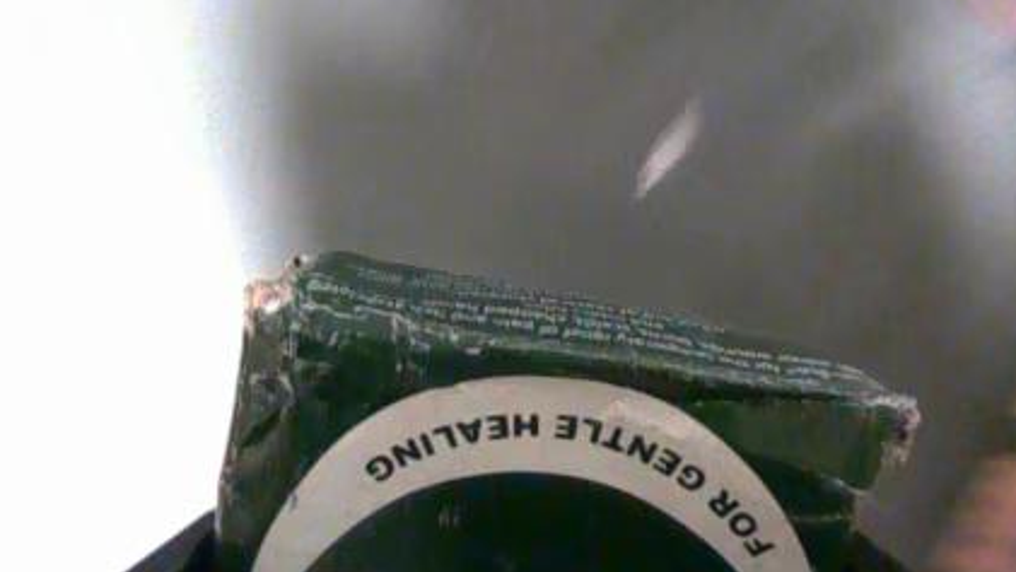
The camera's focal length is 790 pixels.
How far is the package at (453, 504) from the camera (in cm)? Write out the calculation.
True span ≈ 5.8 cm
Endpoints: (224, 472), (843, 560)
Span in the image = sqrt((843 - 224)^2 + (560 - 472)^2) = 625 px
Distance from the camera = focal length * true span / span in the image = 790 * 5.8 / 625 = 7.3 cm
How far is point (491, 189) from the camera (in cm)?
15.1
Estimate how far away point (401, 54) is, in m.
0.148
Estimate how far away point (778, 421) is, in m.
0.069
